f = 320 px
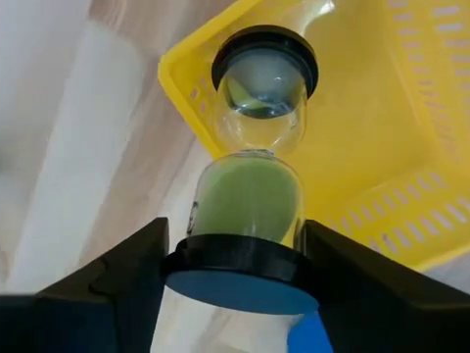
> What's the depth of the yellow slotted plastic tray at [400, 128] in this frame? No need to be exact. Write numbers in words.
one hundred ninety-seven millimetres
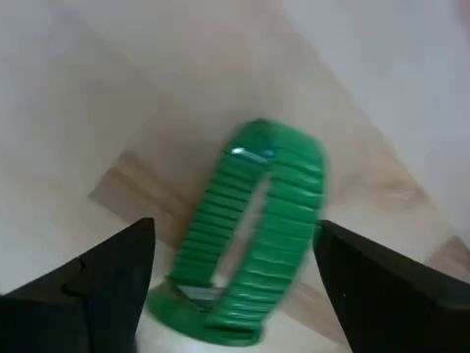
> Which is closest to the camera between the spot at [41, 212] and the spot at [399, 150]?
the spot at [41, 212]
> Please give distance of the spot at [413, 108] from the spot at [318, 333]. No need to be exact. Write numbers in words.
one hundred twenty-four millimetres
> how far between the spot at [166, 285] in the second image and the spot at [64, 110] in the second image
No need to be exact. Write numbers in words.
sixty-eight millimetres
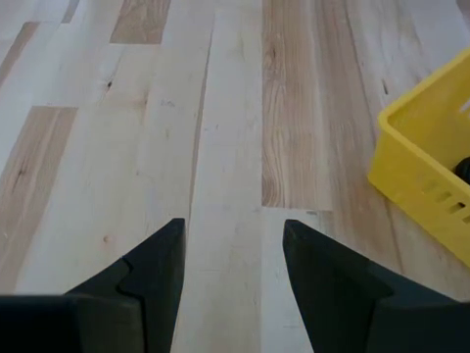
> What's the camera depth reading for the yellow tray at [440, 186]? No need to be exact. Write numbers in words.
one hundred fifty-nine millimetres
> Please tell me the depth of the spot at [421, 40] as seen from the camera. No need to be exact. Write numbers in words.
two hundred eighty-three millimetres
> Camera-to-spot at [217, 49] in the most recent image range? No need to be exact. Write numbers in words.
two hundred seventy millimetres
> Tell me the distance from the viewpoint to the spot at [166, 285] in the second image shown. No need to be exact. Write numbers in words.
one hundred twelve millimetres
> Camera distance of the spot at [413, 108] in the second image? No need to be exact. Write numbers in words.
one hundred thirty-one millimetres
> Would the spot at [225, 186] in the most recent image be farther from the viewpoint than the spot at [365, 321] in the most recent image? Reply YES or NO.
YES
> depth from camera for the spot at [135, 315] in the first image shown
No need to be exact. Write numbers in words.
seventy millimetres
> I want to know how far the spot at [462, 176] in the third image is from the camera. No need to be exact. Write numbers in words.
two hundred eight millimetres
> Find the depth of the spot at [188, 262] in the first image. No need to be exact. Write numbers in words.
eighty-two millimetres
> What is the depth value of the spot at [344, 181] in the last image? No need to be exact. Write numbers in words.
two hundred twelve millimetres
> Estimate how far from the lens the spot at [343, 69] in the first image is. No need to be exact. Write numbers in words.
one hundred seventy-nine millimetres
